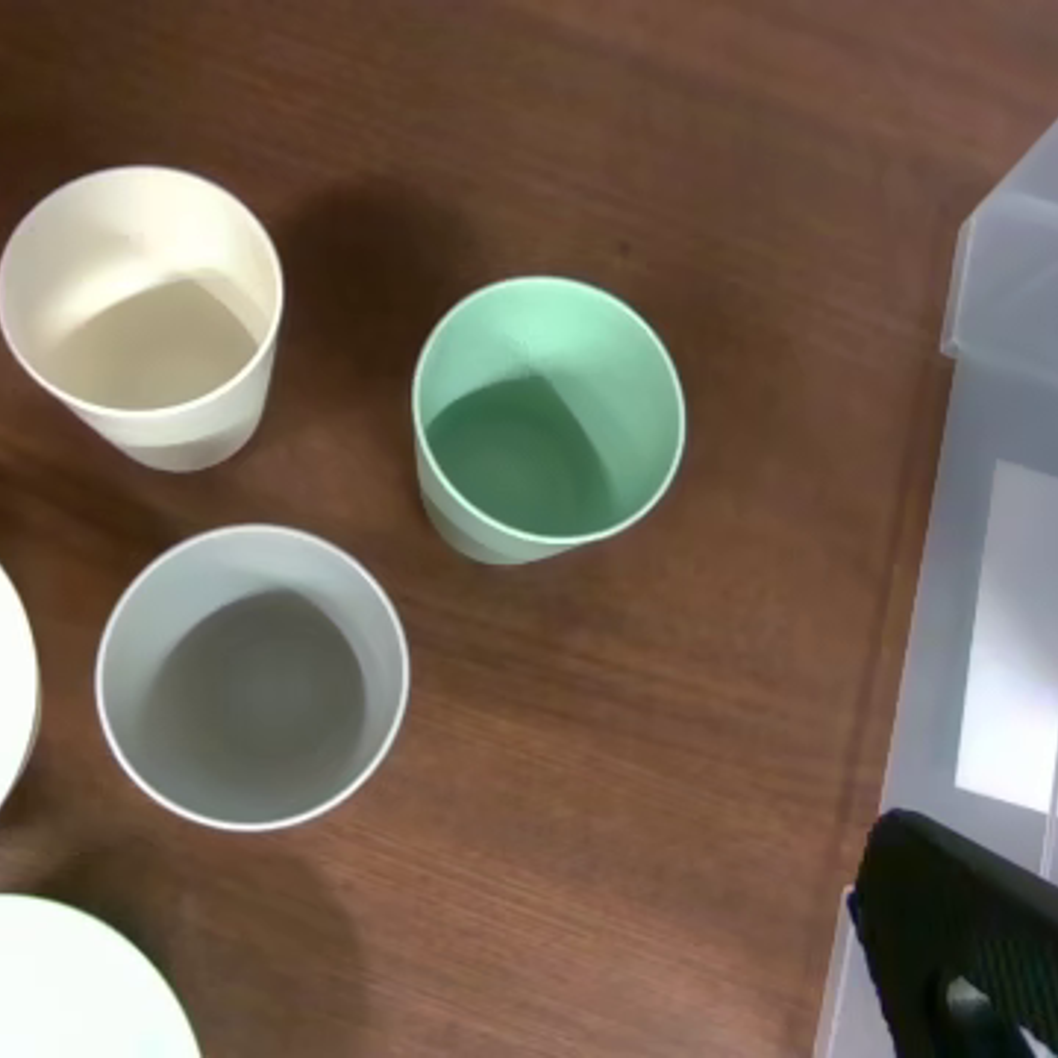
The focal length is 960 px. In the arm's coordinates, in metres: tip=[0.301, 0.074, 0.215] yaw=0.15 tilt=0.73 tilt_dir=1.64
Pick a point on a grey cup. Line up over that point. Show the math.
Grey cup: pixel (254, 677)
Spot straight below the gripper: (362, 817)
Gap right in the image ≈ -0.038 m
Gap up in the image ≈ 0.045 m
Image right, in the arm's axes = (cos(yaw), sin(yaw)) = (cos(0.15), sin(0.15)) = (0.989, 0.149)
Image up, in the arm's axes = (-sin(yaw), cos(yaw)) = (-0.149, 0.989)
Move = gap right * image right + gap up * image up = -0.038 * (0.989, 0.149) + 0.045 * (-0.149, 0.989) = (-0.044, 0.039) m
Goal = tip + move = (0.301, 0.074) + (-0.044, 0.039) = (0.257, 0.113) m
Length of the move = sqrt((-0.044)^2 + 0.039^2) = 0.059 m
Lined up to begin with (within 0.02 m)? 0.059 >= 0.02, so no
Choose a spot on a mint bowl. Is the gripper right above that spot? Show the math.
Mint bowl: pixel (45, 994)
Spot straight below the gripper: (362, 817)
Gap right in the image ≈ -0.097 m
Gap up in the image ≈ -0.054 m
Image right, in the arm's axes = (cos(yaw), sin(yaw)) = (cos(0.15), sin(0.15)) = (0.989, 0.149)
Image up, in the arm's axes = (-sin(yaw), cos(yaw)) = (-0.149, 0.989)
Move = gap right * image right + gap up * image up = -0.097 * (0.989, 0.149) + (-0.054) * (-0.149, 0.989) = (-0.088, -0.068) m
Goal = tip + move = (0.301, 0.074) + (-0.088, -0.068) = (0.213, 0.006) m
Length of the move = sqrt((-0.088)^2 + (-0.068)^2) = 0.111 m
Lined up (within 0.02 m)? 0.111 >= 0.02, so no
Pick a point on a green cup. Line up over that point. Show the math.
Green cup: pixel (545, 418)
Spot straight below the gripper: (362, 817)
Gap right in the image ≈ 0.062 m
Gap up in the image ≈ 0.137 m
Image right, in the arm's axes = (cos(yaw), sin(yaw)) = (cos(0.15), sin(0.15)) = (0.989, 0.149)
Image up, in the arm's axes = (-sin(yaw), cos(yaw)) = (-0.149, 0.989)
Move = gap right * image right + gap up * image up = 0.062 * (0.989, 0.149) + 0.137 * (-0.149, 0.989) = (0.041, 0.145) m
Goal = tip + move = (0.301, 0.074) + (0.041, 0.145) = (0.342, 0.219) m
Length of the move = sqrt(0.041^2 + 0.145^2) = 0.151 m
Lined up to begin with (within 0.02 m)? 0.151 >= 0.02, so no
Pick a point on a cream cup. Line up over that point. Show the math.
Cream cup: pixel (145, 312)
Spot straight below the gripper: (362, 817)
Gap right in the image ≈ -0.078 m
Gap up in the image ≈ 0.165 m
Image right, in the arm's axes = (cos(yaw), sin(yaw)) = (cos(0.15), sin(0.15)) = (0.989, 0.149)
Image up, in the arm's axes = (-sin(yaw), cos(yaw)) = (-0.149, 0.989)
Move = gap right * image right + gap up * image up = -0.078 * (0.989, 0.149) + 0.165 * (-0.149, 0.989) = (-0.102, 0.152) m
Goal = tip + move = (0.301, 0.074) + (-0.102, 0.152) = (0.199, 0.226) m
Length of the move = sqrt((-0.102)^2 + 0.152^2) = 0.183 m
Lined up to begin with (within 0.02 m)? 0.183 >= 0.02, so no
